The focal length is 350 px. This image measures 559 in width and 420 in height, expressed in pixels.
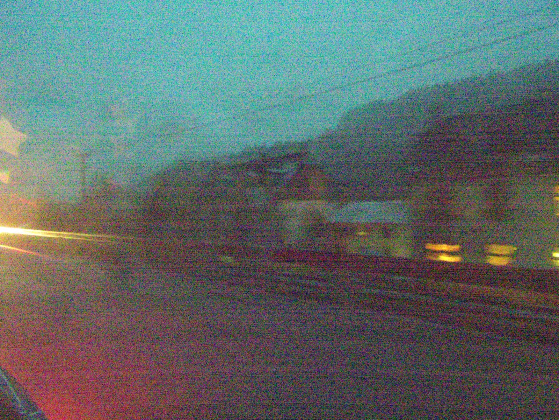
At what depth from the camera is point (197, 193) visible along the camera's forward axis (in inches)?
1447

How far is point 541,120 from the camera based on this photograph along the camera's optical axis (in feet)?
66.4

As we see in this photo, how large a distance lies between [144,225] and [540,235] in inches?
1275

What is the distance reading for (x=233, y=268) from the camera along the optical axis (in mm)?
21488

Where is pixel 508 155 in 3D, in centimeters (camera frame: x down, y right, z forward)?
(-297, 1291, 1952)

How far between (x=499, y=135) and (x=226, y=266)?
19810 millimetres

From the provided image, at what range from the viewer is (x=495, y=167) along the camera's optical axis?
768 inches

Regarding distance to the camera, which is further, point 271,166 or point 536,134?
point 271,166

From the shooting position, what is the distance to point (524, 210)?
748 inches

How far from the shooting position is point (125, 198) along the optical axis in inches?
1657

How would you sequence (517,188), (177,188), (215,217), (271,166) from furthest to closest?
(271,166), (215,217), (177,188), (517,188)

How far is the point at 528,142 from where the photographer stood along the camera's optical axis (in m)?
19.4

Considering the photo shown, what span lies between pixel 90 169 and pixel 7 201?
138ft

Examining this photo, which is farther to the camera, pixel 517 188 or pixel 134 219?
pixel 134 219

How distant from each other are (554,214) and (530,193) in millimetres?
1522

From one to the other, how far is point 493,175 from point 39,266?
72.5 ft

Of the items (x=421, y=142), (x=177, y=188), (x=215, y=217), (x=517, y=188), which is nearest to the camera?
(x=517, y=188)

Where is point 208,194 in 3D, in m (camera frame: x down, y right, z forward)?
(-1.77, -8.38, 40.92)

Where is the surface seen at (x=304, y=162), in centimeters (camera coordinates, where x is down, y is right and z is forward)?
(-464, 249, 3506)

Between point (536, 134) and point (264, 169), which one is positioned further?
point (264, 169)

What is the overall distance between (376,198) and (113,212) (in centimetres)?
3456

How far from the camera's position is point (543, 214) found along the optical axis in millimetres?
18393

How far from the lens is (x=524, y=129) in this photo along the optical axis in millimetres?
20433
